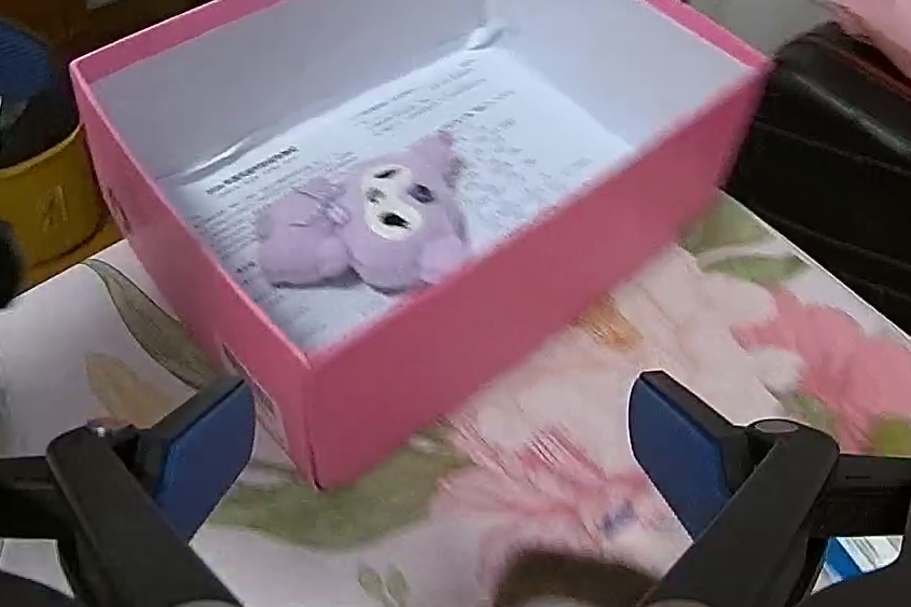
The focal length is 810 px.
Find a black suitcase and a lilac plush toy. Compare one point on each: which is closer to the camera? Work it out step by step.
Black suitcase: at (902, 191), depth ~ 75.6 cm
Lilac plush toy: at (387, 225), depth ~ 38.5 cm
Compare the depths: 38.5 < 75.6
Answer: lilac plush toy
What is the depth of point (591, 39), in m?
0.466
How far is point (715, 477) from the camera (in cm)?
9.9
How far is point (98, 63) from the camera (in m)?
0.350
